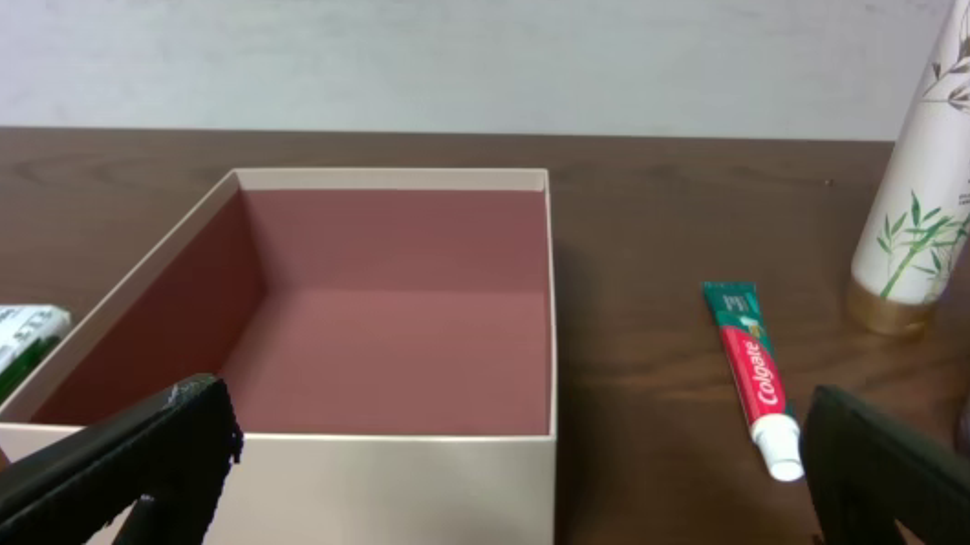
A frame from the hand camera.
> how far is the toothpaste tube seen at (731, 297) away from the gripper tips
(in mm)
309 millimeters.
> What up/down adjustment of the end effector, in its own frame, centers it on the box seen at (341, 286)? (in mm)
138 millimeters down.
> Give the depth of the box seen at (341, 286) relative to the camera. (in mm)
396 millimeters.
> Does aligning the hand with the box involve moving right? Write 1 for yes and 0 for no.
0
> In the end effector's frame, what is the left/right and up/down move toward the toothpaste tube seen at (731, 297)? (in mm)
137 millimeters to the right and 131 millimeters down.
